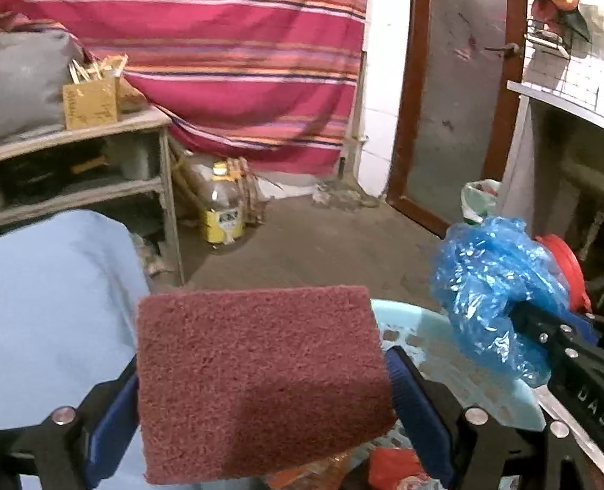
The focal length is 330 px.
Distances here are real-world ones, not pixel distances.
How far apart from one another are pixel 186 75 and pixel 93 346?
3.766 feet

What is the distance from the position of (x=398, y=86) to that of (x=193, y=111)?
1.013 metres

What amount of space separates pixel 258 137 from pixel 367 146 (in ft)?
2.250

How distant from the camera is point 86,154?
2.622 feet

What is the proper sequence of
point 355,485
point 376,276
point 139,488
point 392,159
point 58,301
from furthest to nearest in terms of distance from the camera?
point 392,159 > point 376,276 > point 355,485 > point 58,301 > point 139,488

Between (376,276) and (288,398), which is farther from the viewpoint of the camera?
(376,276)

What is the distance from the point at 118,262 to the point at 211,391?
32.2 cm

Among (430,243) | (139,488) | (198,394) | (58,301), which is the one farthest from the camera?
(430,243)

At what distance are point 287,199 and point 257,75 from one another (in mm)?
665

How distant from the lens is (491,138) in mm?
1171

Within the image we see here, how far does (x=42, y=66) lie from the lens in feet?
1.851

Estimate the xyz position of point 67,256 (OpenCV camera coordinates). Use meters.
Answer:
(-0.269, 0.011, 0.307)

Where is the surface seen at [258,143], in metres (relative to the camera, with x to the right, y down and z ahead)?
(-0.181, -0.443, 1.367)

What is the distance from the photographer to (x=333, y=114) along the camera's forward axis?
151.1 centimetres

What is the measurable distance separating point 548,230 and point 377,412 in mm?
1306

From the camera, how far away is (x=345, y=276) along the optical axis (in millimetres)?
1196

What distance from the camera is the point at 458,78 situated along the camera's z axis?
3.969ft

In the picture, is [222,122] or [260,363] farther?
[222,122]

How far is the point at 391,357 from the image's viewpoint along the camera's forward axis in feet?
0.342

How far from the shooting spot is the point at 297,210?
1596mm

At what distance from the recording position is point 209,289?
1.049 m

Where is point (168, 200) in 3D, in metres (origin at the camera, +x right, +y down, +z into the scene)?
(-0.382, -0.131, 0.883)

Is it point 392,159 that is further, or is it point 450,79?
point 392,159
